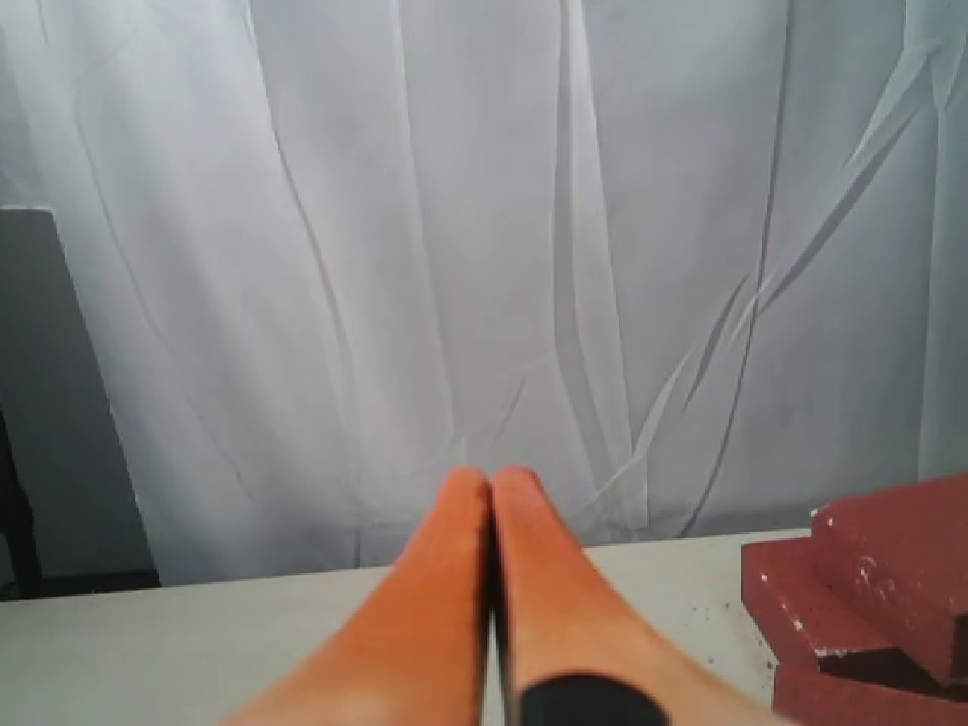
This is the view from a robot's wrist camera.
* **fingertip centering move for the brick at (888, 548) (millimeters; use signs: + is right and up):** 248, -217
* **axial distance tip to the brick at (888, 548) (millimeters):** 285
